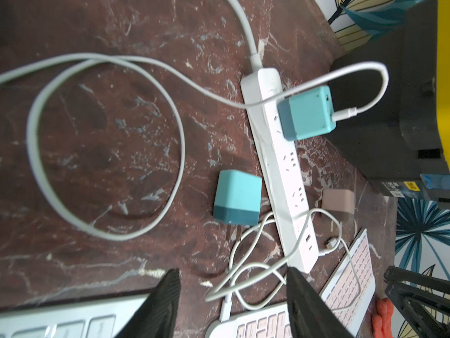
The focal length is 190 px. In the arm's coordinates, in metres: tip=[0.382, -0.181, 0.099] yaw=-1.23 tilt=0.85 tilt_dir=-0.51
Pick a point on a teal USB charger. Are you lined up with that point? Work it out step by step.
Teal USB charger: pixel (306, 110)
Going straight down, the gripper lands at: (169, 237)
Gap right in the picture ~ 0.107 m
Gap up in the picture ~ 0.105 m
Picture right, in the arm's axes = (cos(yaw), sin(yaw)) = (cos(-1.23), sin(-1.23)) = (0.334, -0.942)
Picture up, in the arm's axes = (-sin(yaw), cos(yaw)) = (0.942, 0.334)
Move = gap right * picture right + gap up * picture up = 0.107 * (0.334, -0.942) + 0.105 * (0.942, 0.334) = (0.135, -0.066) m
New position = tip + move = (0.382, -0.181) + (0.135, -0.066) = (0.517, -0.247) m
Length of the move = sqrt(0.135**2 + (-0.066)**2) = 0.150 m
Lined up (within 0.02 m)? 0.150 >= 0.02, so no
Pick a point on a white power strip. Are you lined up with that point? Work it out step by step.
White power strip: pixel (259, 85)
Going straight down, the gripper lands at: (169, 237)
Gap right in the picture ~ 0.077 m
Gap up in the picture ~ 0.131 m
Picture right, in the arm's axes = (cos(yaw), sin(yaw)) = (cos(-1.23), sin(-1.23)) = (0.334, -0.942)
Picture up, in the arm's axes = (-sin(yaw), cos(yaw)) = (0.942, 0.334)
Move = gap right * picture right + gap up * picture up = 0.077 * (0.334, -0.942) + 0.131 * (0.942, 0.334) = (0.149, -0.029) m
New position = tip + move = (0.382, -0.181) + (0.149, -0.029) = (0.531, -0.210) m
Length of the move = sqrt(0.149**2 + (-0.029)**2) = 0.152 m
Lined up (within 0.02 m)? 0.152 >= 0.02, so no
